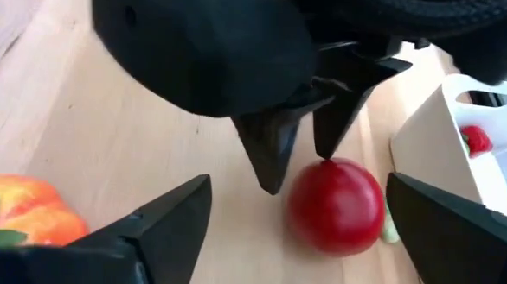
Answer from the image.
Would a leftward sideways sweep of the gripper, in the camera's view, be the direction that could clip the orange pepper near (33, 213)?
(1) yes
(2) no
1
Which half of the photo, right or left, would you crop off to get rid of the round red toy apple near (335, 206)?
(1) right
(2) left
1
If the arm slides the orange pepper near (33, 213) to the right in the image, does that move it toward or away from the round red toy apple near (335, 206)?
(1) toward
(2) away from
1
